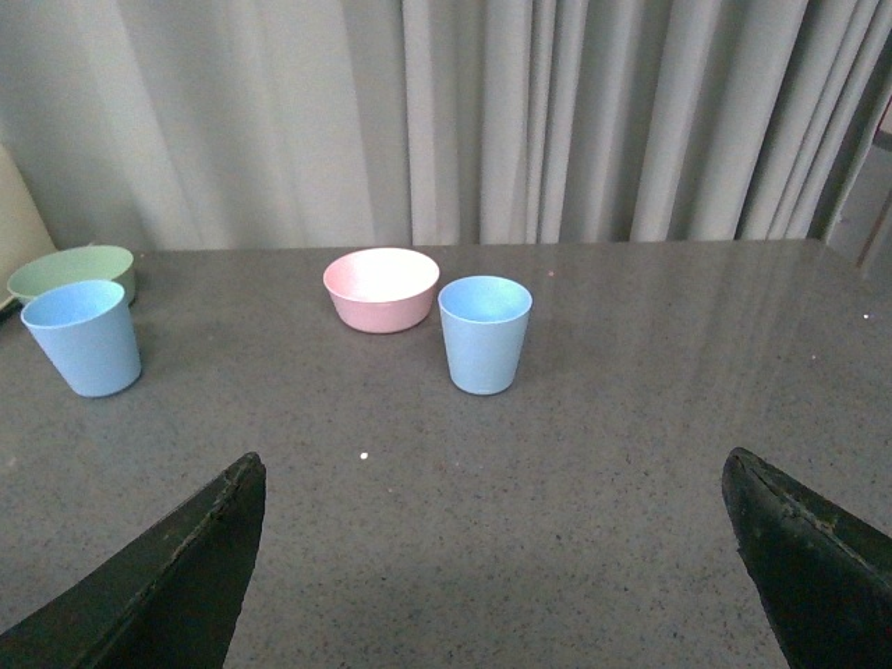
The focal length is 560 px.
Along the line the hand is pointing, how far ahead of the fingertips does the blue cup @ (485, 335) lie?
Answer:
0.30 meters
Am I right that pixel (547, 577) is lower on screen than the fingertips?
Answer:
yes
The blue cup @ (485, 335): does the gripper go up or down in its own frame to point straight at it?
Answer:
down
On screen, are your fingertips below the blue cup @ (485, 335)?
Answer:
yes
